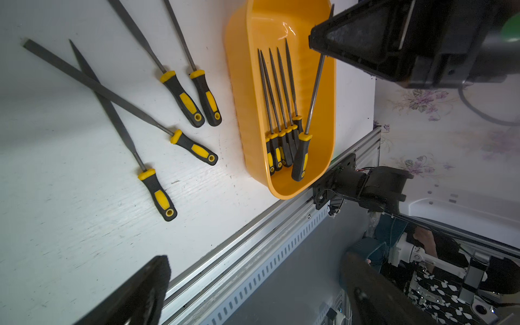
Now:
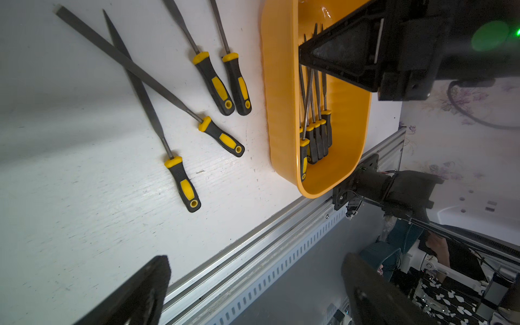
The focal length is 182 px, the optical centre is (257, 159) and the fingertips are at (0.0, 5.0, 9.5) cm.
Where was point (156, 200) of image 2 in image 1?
[132, 212]
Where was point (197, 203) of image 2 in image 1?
[173, 212]
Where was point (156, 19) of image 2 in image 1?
[122, 44]
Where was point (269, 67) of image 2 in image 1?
[235, 80]
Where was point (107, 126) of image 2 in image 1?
[79, 145]
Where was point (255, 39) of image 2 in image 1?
[222, 56]
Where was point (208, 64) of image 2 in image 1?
[176, 81]
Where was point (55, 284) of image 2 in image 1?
[31, 301]
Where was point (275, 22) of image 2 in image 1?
[235, 41]
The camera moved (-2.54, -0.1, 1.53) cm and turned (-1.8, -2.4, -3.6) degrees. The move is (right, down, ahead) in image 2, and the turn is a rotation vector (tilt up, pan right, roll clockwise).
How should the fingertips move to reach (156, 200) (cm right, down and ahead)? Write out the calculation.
Match in image 1: (132, 212)
Lens distortion: small
With the camera's turn undone = (132, 212) rotated by (1.8, 2.4, 3.6) degrees = (141, 197)
Disparity in x = 141 - 156 = -15 px
Pixels from centre = 141 - 257 = -116 px
Depth = (focal length * move right - pixels from centre * move ahead) / disparity = (182 * (-2.54) - (-116) * 1.53) / (-15) = (-462.28 - (-177.48)) / (-15) = -284.8 / (-15) = 19.0 cm
Right of the camera ~ -10.4 cm
Down from the camera ~ 4.0 cm
Offset = (right, down, depth) - fingertips = (-10.4, 4.0, 19.0) - (0.0, 5.0, 9.5) = (-10.4, -1.0, 9.5) cm
Between the fingers? no
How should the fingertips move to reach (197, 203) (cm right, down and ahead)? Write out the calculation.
Match in image 1: (173, 212)
Lens distortion: small
With the camera's turn undone = (173, 212) rotated by (1.8, 2.4, 3.6) degrees = (180, 200)
Disparity in x = 180 - 197 = -17 px
Pixels from centre = 180 - 257 = -77 px
Depth = (focal length * move right - pixels from centre * move ahead) / disparity = (182 * (-2.54) - (-77) * 1.53) / (-17) = (-462.28 - (-117.81)) / (-17) = -344.47 / (-17) = 20.3 cm
Right of the camera ~ -6.6 cm
Down from the camera ~ 4.5 cm
Offset = (right, down, depth) - fingertips = (-6.6, 4.5, 20.3) - (0.0, 5.0, 9.5) = (-6.6, -0.5, 10.8) cm
Between the fingers? no
